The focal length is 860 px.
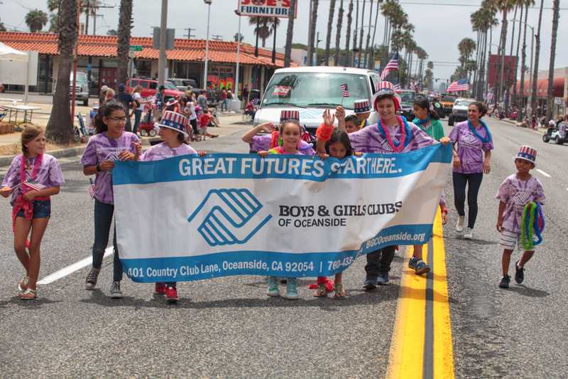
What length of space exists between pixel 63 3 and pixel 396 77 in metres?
17.5

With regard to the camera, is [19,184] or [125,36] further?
[125,36]

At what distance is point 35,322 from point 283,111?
302 cm

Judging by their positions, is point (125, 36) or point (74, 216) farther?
point (125, 36)

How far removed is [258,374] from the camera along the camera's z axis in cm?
542

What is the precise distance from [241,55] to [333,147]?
6220cm

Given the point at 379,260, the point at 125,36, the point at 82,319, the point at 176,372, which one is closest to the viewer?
the point at 176,372

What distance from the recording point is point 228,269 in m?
7.48

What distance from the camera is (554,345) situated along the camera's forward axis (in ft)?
20.8

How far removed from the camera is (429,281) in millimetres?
8531

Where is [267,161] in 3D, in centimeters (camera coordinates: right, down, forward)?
(-15, -24, 754)

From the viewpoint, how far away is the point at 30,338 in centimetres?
607

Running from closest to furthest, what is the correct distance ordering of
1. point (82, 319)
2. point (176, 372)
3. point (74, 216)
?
point (176, 372)
point (82, 319)
point (74, 216)

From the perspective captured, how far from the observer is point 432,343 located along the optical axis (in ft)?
20.5

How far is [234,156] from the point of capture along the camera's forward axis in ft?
24.6

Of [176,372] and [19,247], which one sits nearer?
[176,372]

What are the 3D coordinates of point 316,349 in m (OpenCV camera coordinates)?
(0.22, 1.11, 5.96)

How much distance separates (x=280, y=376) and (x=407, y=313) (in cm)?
205

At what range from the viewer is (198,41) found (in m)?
68.3

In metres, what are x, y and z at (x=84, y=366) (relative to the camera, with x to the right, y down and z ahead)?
(-1.27, 1.13, 5.46)

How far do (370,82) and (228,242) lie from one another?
866cm

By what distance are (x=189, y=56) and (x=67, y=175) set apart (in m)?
49.1

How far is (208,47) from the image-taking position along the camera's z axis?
221 feet
